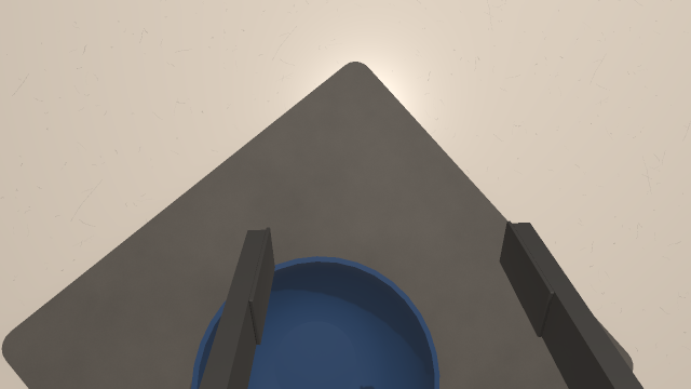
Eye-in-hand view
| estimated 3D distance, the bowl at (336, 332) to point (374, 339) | 0.026 meters |
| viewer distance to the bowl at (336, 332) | 0.294 meters |
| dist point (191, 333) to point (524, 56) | 0.320 meters |
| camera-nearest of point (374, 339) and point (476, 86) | point (374, 339) |
